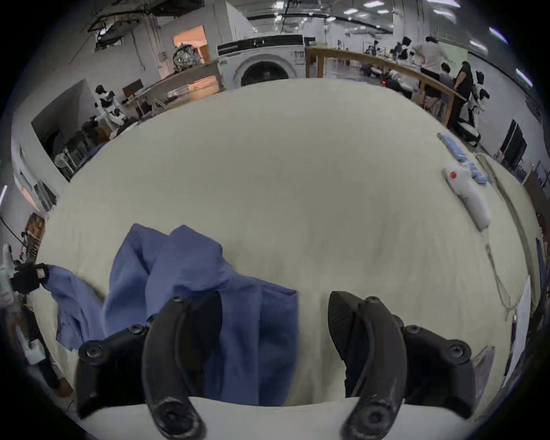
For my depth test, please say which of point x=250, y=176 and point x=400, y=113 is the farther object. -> point x=400, y=113
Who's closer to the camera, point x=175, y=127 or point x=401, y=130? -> point x=401, y=130
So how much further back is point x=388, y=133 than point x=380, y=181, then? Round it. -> 7 cm
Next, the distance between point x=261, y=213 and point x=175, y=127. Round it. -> 45 cm
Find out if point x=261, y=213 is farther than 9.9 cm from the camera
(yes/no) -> yes
